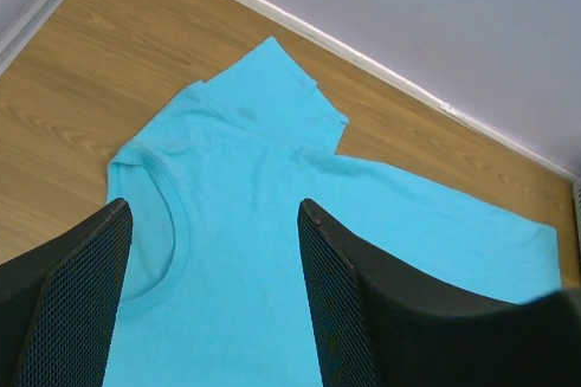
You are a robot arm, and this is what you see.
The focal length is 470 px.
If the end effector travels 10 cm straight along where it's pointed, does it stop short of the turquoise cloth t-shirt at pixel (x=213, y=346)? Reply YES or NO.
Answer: NO.
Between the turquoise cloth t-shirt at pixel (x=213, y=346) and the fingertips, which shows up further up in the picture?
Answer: The fingertips.
